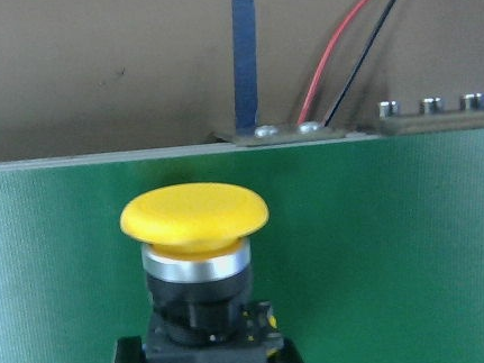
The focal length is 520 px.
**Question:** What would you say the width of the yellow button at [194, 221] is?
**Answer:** 4.0 centimeters

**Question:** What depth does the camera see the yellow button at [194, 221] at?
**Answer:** 13.4 centimeters

